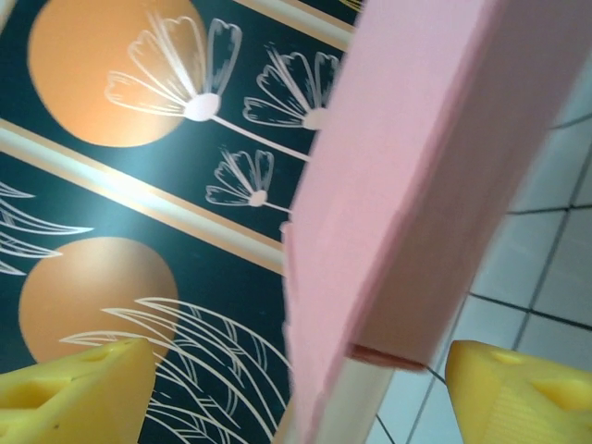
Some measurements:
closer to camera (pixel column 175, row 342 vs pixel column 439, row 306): pixel column 439, row 306
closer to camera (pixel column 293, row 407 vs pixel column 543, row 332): pixel column 543, row 332
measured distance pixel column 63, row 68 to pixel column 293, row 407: 60.4 cm
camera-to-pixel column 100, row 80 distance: 53.5 cm
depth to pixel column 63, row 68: 53.2 cm
